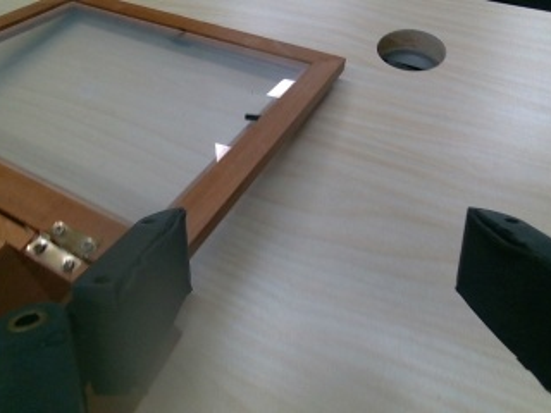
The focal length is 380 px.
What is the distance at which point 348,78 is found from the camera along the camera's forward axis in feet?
0.85

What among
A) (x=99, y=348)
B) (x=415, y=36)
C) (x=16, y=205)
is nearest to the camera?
(x=99, y=348)

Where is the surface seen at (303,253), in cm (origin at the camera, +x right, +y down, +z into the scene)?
(1.5, 2.4, 19.1)

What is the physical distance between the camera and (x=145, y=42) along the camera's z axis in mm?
300

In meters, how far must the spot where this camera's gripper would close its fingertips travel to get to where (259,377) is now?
0.09

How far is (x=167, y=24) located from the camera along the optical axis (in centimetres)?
29.8

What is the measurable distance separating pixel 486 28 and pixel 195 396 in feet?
1.03

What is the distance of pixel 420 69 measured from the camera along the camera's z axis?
26.9cm

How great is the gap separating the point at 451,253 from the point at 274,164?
109mm

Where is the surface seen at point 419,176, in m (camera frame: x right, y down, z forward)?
(0.082, -0.017, 0.210)

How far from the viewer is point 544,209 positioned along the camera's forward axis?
0.19 m

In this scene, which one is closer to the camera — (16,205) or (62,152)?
(16,205)

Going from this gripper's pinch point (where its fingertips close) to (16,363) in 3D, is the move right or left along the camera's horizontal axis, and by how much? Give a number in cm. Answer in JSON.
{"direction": "left", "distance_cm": 5.0}

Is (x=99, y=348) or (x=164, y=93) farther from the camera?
(x=164, y=93)

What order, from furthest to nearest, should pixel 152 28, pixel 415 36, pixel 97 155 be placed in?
1. pixel 152 28
2. pixel 415 36
3. pixel 97 155

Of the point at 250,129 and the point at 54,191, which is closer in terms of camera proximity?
the point at 54,191

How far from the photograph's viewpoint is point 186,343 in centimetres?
17.2

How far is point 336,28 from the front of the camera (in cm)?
29.1

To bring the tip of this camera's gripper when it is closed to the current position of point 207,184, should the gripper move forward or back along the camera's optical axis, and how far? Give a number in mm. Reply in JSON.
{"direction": "forward", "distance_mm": 69}

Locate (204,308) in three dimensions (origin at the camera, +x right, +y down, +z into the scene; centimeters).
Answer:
(-3.4, 4.9, 18.0)

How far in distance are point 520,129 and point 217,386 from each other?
22.2 cm

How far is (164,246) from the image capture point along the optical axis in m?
0.08

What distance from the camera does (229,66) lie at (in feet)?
0.91

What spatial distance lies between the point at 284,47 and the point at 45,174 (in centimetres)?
17.8

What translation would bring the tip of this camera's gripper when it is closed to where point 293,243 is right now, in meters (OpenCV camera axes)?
(-0.004, 0.013, 0.082)

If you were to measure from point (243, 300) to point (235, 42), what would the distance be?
19.4cm

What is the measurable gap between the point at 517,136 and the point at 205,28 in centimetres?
23.3
